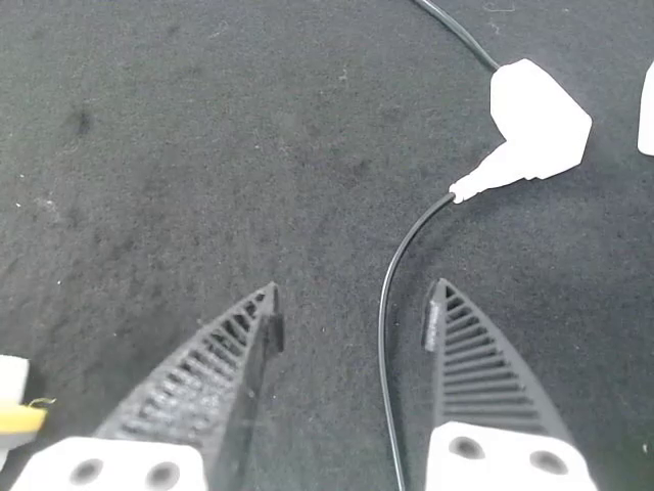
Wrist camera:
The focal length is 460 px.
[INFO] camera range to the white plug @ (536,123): 192 millimetres.
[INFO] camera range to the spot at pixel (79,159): 268 millimetres.
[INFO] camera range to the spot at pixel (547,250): 189 millimetres.
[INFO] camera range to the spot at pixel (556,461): 77 millimetres.
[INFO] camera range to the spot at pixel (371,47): 259 millimetres.
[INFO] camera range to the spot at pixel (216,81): 273 millimetres.
